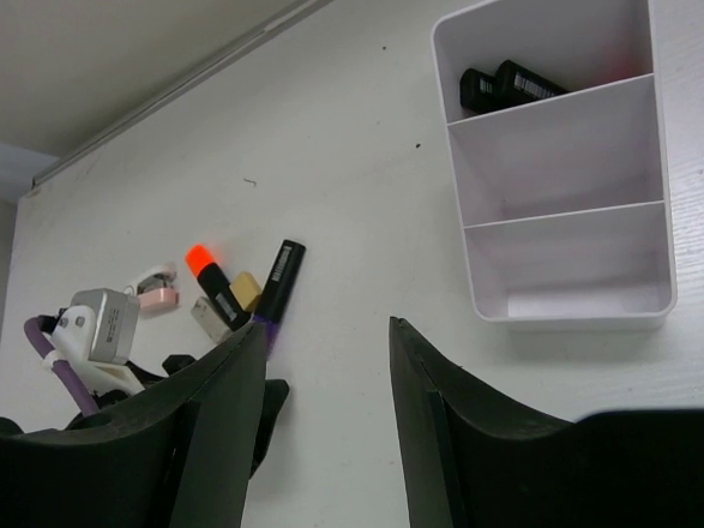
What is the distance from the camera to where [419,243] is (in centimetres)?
37.1

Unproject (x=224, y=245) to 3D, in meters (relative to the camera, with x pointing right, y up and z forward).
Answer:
(-0.130, 0.019, 0.482)

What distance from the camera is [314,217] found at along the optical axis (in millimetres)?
429

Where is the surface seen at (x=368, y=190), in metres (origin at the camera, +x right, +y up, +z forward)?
(0.014, 0.063, 0.406)

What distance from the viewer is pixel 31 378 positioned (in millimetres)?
620

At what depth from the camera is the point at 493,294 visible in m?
0.293

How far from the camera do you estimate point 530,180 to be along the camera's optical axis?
304 mm

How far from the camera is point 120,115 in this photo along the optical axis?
2.292 ft

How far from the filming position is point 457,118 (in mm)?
263

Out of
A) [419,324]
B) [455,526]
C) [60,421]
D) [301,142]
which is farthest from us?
[60,421]

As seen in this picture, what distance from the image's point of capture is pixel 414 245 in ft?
1.220

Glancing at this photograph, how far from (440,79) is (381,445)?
0.826 feet

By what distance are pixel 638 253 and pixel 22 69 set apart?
708 millimetres

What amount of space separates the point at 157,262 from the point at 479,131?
1.344 ft

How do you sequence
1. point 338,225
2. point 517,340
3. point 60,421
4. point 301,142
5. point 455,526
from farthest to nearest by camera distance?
point 60,421 → point 301,142 → point 338,225 → point 517,340 → point 455,526

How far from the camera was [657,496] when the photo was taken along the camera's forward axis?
30mm

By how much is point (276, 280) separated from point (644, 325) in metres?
0.276

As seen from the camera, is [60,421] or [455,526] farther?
[60,421]

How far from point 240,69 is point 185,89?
3.82 inches

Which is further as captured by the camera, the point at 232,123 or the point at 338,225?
the point at 232,123

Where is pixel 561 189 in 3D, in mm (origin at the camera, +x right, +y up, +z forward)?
(137, 49, 311)

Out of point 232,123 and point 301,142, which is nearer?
point 301,142

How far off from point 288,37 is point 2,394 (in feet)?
2.025
